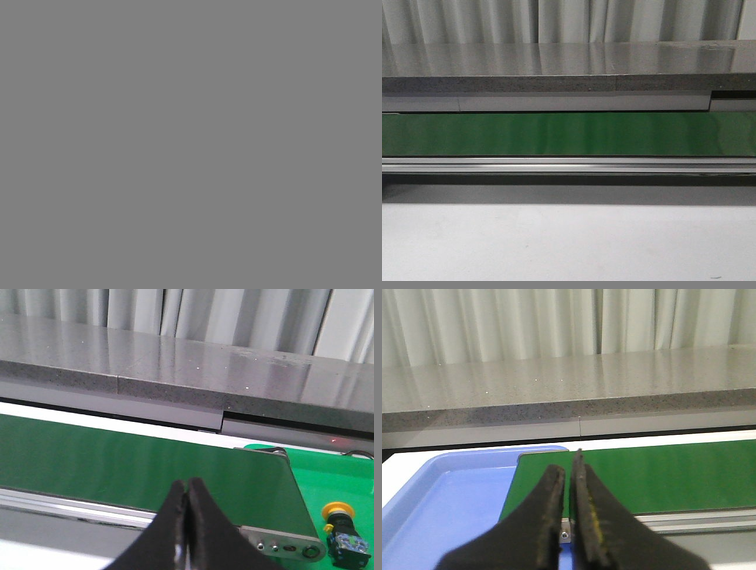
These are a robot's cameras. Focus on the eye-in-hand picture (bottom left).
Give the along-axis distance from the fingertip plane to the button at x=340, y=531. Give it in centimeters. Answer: Approximately 18.2 centimeters
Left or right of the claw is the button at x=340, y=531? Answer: Right
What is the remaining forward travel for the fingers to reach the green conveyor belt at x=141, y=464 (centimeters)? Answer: Approximately 21.4 centimeters
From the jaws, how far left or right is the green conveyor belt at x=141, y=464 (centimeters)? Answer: Left: 5.9 centimeters
